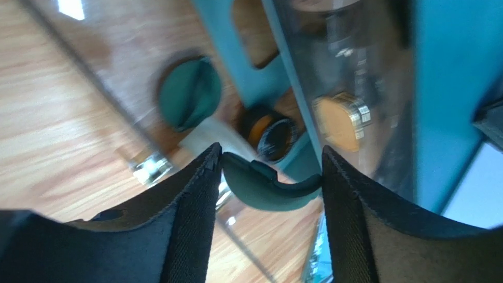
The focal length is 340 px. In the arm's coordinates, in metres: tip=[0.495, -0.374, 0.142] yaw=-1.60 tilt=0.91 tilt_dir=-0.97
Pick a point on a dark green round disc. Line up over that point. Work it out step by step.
Dark green round disc: pixel (271, 190)
Going straight down, the gripper lands at: (141, 86)
Error right in the image ≈ -0.011 m (measured parallel to the ground, though from here the point appears right of the landing spot)
Error up in the image ≈ -0.011 m
Image right, in the arm's axes = (cos(yaw), sin(yaw)) = (cos(-1.60), sin(-1.60)) = (-0.029, -1.000)
Image up, in the arm's axes = (-sin(yaw), cos(yaw)) = (1.000, -0.029)
Move = error right × image right + error up × image up = -0.011 × (-0.029, -1.000) + (-0.011) × (1.000, -0.029) = (-0.011, 0.011) m
Goal = tip + move = (0.495, -0.374) + (-0.011, 0.011) = (0.484, -0.363) m
Length of the move = √((-0.011)² + 0.011²) = 0.016 m
Lined up to begin with (within 0.02 m)? 0.016 < 0.02, so yes
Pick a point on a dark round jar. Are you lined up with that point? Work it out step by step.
Dark round jar: pixel (273, 136)
Going straight down, the gripper lands at: (141, 86)
Error right in the image ≈ 0.095 m
Error up in the image ≈ -0.060 m
Image right, in the arm's axes = (cos(yaw), sin(yaw)) = (cos(-1.60), sin(-1.60)) = (-0.029, -1.000)
Image up, in the arm's axes = (-sin(yaw), cos(yaw)) = (1.000, -0.029)
Move = error right × image right + error up × image up = 0.095 × (-0.029, -1.000) + (-0.060) × (1.000, -0.029) = (-0.063, -0.093) m
Goal = tip + move = (0.495, -0.374) + (-0.063, -0.093) = (0.432, -0.467) m
Length of the move = √((-0.063)² + (-0.093)²) = 0.112 m
Lined up (within 0.02 m)? 0.112 ≥ 0.02, so no
